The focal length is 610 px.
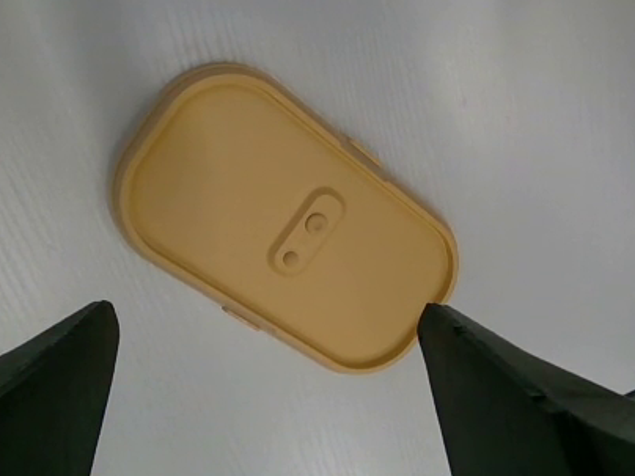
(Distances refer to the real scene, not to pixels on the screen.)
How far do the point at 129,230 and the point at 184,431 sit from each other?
0.117 metres

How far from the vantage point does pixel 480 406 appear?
113mm

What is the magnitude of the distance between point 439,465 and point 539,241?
0.499ft

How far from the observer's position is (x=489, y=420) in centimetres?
10.7

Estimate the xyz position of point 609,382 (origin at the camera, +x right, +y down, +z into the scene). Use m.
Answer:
(0.194, 0.097, 0.418)

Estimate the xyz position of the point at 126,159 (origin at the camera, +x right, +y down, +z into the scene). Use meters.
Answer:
(-0.083, -0.034, 0.263)

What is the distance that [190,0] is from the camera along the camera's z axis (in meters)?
0.258

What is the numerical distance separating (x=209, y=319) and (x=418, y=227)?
0.387ft

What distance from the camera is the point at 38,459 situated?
0.096m

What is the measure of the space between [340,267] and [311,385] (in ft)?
0.232

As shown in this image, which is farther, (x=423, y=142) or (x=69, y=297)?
(x=423, y=142)

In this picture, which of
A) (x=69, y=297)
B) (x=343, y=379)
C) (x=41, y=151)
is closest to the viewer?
(x=41, y=151)

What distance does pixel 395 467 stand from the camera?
374 mm

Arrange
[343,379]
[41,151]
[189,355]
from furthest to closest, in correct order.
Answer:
[343,379]
[189,355]
[41,151]

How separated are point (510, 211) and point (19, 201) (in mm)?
253

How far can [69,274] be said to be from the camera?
273 mm

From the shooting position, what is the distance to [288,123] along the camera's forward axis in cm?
28.2

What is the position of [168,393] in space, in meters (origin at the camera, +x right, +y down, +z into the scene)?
(-0.076, 0.079, 0.307)

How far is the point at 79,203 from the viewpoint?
0.266 m

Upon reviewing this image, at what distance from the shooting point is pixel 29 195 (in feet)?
0.844

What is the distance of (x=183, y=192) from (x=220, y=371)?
9.8 cm

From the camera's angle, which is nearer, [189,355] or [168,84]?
[168,84]

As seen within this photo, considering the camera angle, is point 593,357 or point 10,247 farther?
point 593,357
